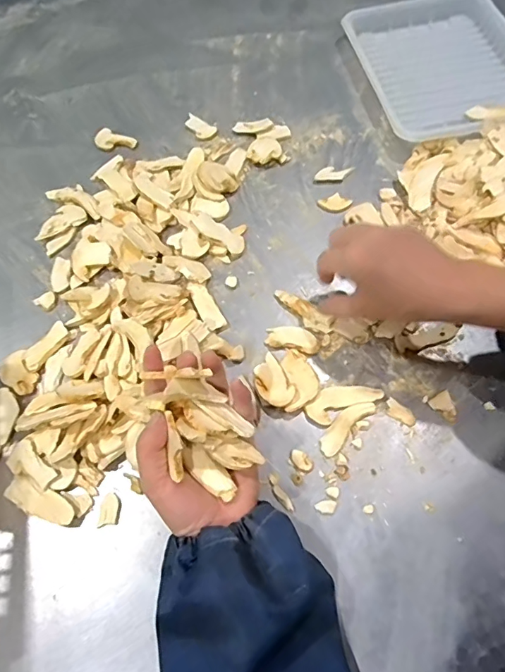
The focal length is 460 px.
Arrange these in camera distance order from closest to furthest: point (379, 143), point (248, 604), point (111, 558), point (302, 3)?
1. point (248, 604)
2. point (111, 558)
3. point (379, 143)
4. point (302, 3)

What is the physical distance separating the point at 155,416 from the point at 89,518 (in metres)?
0.127

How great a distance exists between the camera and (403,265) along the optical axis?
1.139ft

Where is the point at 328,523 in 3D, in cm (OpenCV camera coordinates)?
(5.9, 14.7, 36.3)

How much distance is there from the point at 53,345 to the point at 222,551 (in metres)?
0.258

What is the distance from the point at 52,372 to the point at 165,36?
1.748ft

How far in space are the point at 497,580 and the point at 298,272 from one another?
311mm

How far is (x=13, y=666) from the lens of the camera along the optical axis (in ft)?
1.076

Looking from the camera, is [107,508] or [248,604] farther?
[107,508]

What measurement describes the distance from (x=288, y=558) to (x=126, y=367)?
206 millimetres

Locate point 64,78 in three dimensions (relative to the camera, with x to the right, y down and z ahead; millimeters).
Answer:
(-256, -351, 630)

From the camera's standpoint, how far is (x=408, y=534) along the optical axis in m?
0.357

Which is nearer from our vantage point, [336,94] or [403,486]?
[403,486]

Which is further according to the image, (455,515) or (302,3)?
(302,3)

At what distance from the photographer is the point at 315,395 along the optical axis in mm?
407

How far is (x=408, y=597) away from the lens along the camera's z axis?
339 mm

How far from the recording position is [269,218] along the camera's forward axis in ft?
1.673

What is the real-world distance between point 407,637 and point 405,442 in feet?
0.459

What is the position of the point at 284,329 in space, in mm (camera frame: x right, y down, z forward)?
(31, -6, 440)

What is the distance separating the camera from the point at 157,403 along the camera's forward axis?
1.036 ft

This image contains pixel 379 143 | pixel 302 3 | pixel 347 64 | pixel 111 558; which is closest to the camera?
pixel 111 558

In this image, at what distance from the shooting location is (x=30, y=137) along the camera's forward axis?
581mm

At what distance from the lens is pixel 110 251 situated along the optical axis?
48.0 cm
